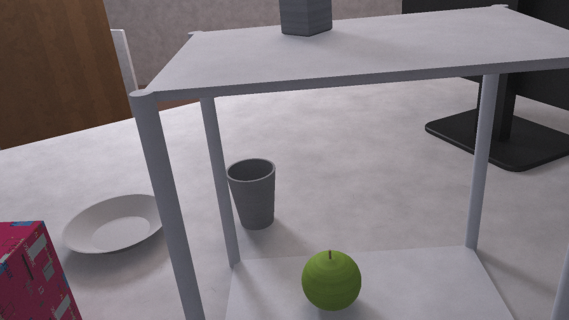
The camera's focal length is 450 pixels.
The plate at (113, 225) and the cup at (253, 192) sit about 225 millimetres from each other.
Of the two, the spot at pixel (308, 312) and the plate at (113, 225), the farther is the plate at (113, 225).
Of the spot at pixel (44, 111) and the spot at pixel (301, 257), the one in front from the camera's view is the spot at pixel (301, 257).
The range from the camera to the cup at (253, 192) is 583 millimetres.
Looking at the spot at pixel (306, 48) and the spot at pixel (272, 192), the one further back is the spot at pixel (272, 192).
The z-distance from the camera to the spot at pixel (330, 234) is 596 millimetres.
